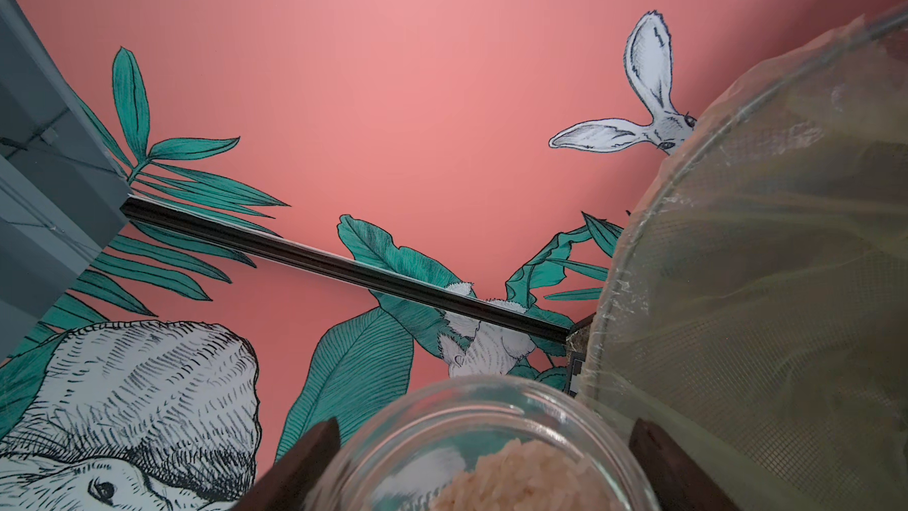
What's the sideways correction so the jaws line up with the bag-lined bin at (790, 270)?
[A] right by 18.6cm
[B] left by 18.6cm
A
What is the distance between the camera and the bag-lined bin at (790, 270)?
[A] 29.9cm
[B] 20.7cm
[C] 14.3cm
B
